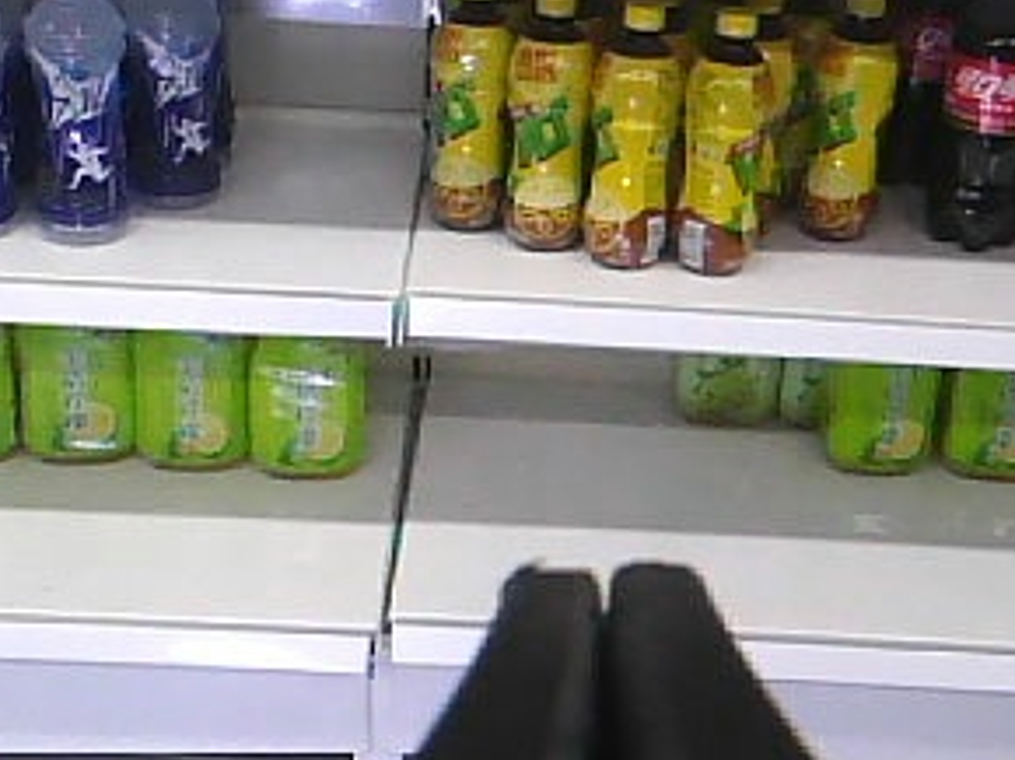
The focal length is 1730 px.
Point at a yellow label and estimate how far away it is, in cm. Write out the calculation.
Pixel: (551, 71)
Edge pixels: (549, 43), (549, 208)
Apparent size = 208 − 43 = 165 px
Actual size ≈ 11.7 cm
Depth = focal length × actual size ÷ apparent size = 1730 × 11.7 ÷ 165 = 122.7 cm
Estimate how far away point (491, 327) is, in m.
1.187
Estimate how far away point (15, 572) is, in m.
1.382
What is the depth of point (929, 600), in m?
1.319
